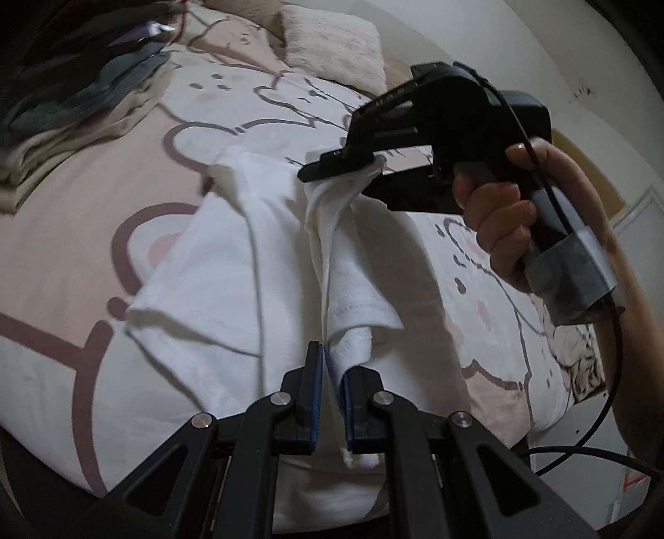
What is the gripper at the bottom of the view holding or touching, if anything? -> A white piece of fabric
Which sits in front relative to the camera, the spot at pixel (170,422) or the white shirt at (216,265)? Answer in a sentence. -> The spot at pixel (170,422) is closer.
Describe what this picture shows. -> A white piece of clothing is being handled with black grippers, one of them held in a person's hand, on a bed with cartoon-patterned bedding and a stack of folded fabric on the left.
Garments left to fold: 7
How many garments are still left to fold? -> There are 7 garments left to fold.
